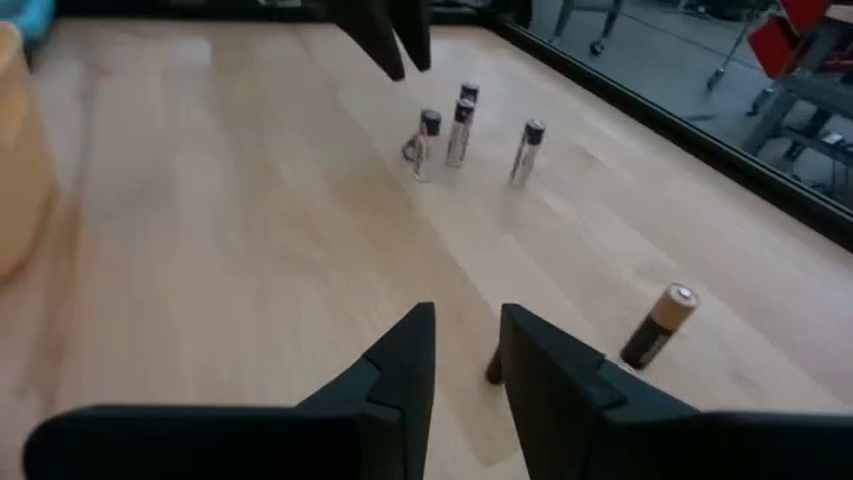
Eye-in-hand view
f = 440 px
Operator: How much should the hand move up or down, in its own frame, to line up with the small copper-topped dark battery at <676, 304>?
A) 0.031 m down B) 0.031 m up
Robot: A) 0.031 m down
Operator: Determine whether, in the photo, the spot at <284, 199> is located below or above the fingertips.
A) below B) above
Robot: B) above
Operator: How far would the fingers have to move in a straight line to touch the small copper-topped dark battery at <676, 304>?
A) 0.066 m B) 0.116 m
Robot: B) 0.116 m
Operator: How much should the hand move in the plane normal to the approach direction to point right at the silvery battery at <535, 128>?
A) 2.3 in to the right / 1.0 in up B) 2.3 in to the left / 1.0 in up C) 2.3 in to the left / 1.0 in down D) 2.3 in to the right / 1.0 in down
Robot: A) 2.3 in to the right / 1.0 in up
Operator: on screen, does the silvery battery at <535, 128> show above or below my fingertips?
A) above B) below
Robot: A) above
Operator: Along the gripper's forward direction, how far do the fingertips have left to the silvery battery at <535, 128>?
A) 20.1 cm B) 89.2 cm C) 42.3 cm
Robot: A) 20.1 cm
